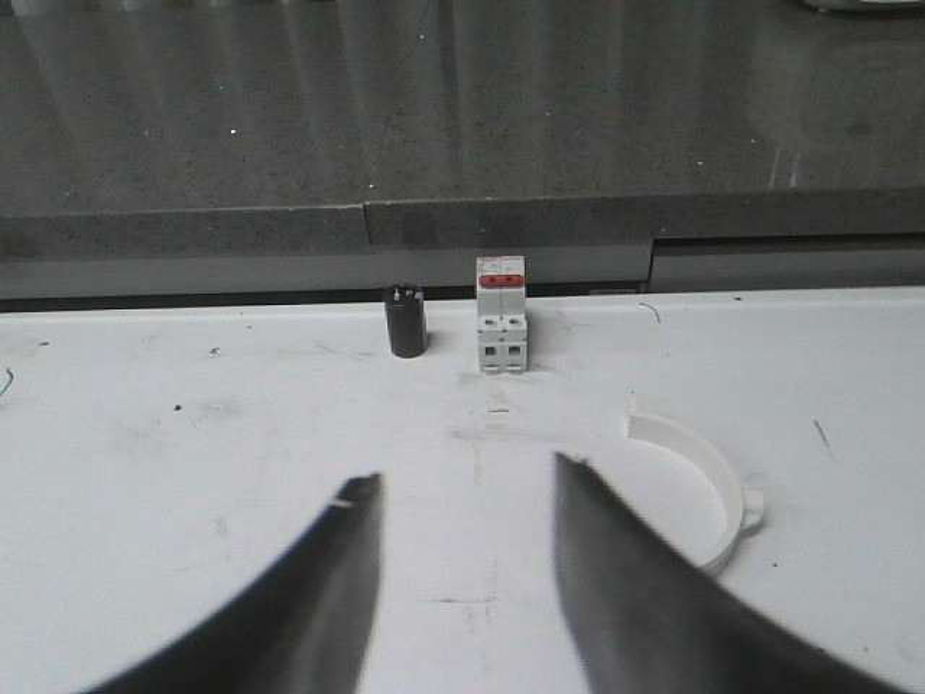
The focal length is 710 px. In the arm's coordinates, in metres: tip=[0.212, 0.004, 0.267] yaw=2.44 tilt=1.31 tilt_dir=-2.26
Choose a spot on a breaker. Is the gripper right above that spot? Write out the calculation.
Breaker: at (499, 275)
Spot straight below the gripper: below the picture
Gap right in the picture ≈ 0.012 m
Gap up in the picture ≈ 0.352 m
Picture right, in the arm's axes = (cos(yaw), sin(yaw)) = (cos(2.44), sin(2.44)) = (-0.764, 0.645)
Picture up, in the arm's axes = (-sin(yaw), cos(yaw)) = (-0.645, -0.764)
Move = gap right · picture right + gap up · picture up = 0.012 · (-0.764, 0.645) + 0.352 · (-0.645, -0.764) = (-0.236, -0.261) m
New position = tip + move = (0.212, 0.004) + (-0.236, -0.261) = (-0.024, -0.257) m
Length of the move = √((-0.236)² + (-0.261)²) = 0.352 m
Lined up (within 0.02 m)? 0.352 ≥ 0.02, so no
